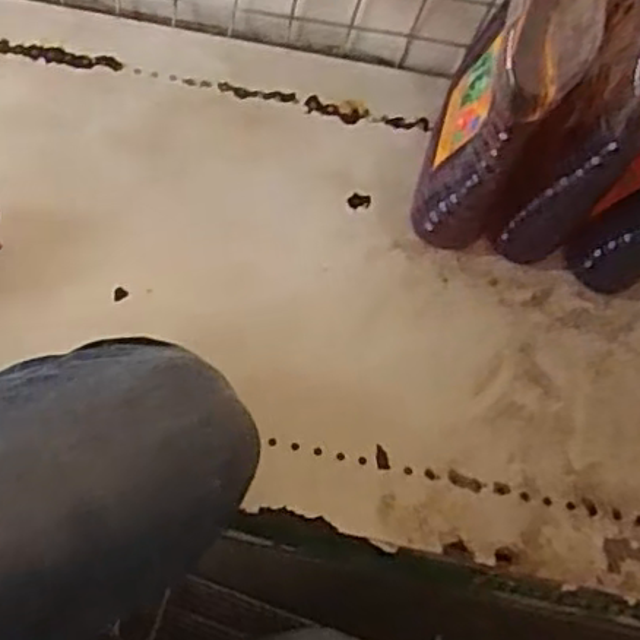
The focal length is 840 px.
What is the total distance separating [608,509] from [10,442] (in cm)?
41.8

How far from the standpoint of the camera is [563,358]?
67.8 cm

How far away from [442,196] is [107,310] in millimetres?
268

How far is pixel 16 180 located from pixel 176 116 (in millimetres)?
155

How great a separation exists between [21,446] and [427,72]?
539mm

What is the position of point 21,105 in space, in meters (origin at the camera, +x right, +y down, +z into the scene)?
(-0.253, -0.181, 0.667)

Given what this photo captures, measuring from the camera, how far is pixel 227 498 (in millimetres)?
459

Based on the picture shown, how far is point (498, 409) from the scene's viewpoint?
2.121 feet

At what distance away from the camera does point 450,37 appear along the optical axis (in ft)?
2.46

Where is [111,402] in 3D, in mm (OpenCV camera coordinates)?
(-111, 44, 438)

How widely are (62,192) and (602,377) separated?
0.44 meters

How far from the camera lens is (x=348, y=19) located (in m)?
0.74

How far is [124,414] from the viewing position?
436 millimetres

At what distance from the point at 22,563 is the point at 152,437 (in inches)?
3.45

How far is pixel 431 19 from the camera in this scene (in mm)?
731

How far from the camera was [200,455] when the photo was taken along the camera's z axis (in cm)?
45.1

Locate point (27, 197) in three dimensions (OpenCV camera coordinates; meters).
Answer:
(-0.232, -0.096, 0.631)

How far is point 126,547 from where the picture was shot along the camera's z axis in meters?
0.42
